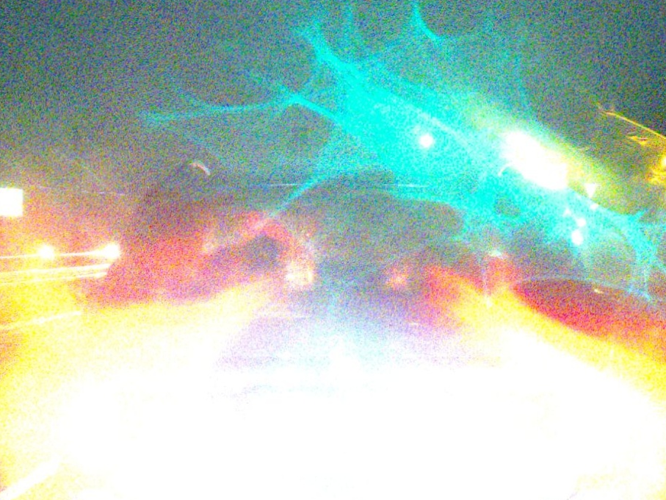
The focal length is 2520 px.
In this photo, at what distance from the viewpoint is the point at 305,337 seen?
7.33m

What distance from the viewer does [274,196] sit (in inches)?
296

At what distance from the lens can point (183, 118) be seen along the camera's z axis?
7.28m

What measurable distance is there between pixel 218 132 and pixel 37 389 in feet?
2.97

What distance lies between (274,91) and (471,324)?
883 millimetres

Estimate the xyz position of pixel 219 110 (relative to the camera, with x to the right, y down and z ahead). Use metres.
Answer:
(-0.33, -0.40, 7.30)

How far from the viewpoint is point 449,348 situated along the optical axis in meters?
7.27

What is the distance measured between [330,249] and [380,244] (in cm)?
18

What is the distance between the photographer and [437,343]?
7283mm

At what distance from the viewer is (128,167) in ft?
24.0

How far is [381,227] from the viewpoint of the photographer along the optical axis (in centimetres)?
737

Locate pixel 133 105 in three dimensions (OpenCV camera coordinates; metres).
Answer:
(-0.59, -0.42, 7.42)

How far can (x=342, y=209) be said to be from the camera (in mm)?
7516

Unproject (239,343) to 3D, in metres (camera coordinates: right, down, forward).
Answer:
(-0.27, 0.27, 7.26)

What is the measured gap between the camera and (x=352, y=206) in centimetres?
767

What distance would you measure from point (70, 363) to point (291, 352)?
0.64 m

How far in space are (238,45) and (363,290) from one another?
0.79 meters

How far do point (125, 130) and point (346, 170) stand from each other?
2.28 ft
